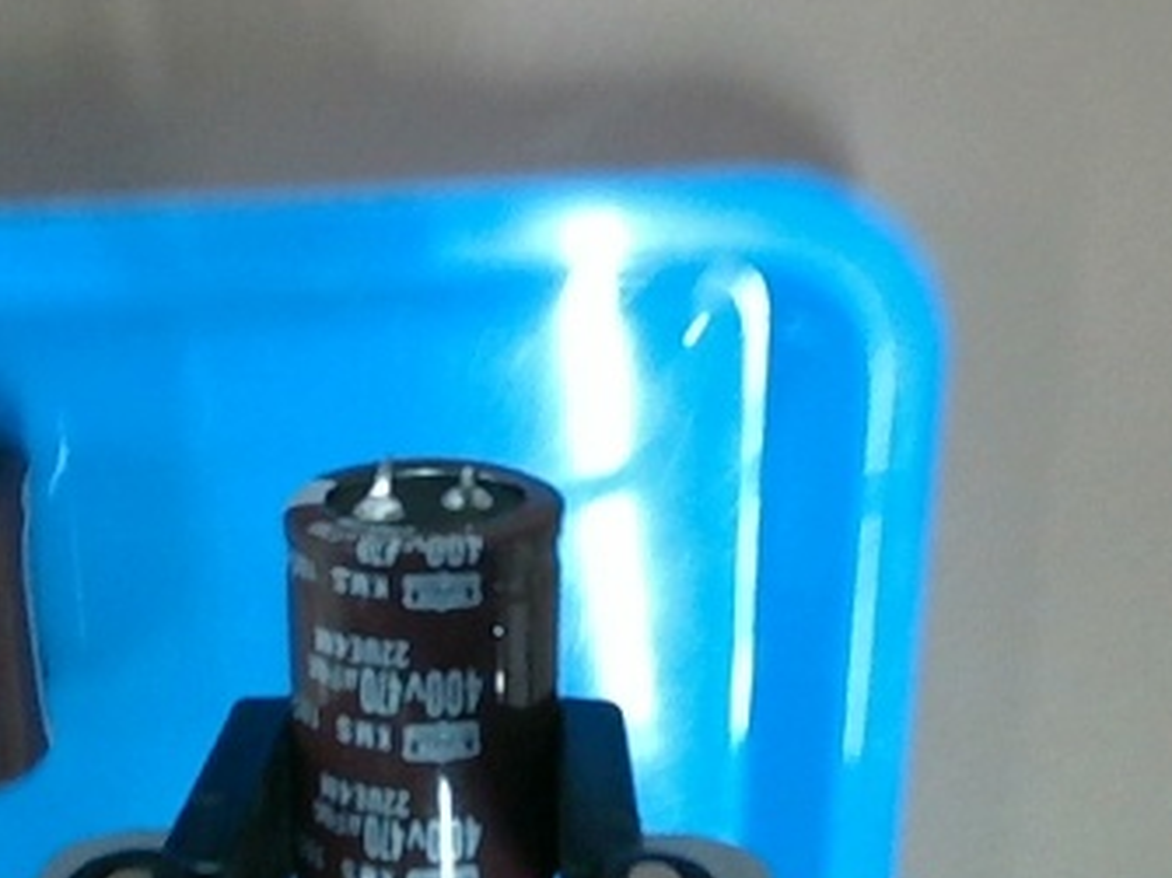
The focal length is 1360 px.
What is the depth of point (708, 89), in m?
0.25
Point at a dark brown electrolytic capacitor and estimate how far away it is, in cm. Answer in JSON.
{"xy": [421, 564], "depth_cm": 13.0}
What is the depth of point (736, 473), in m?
0.27
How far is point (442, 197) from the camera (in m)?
0.21
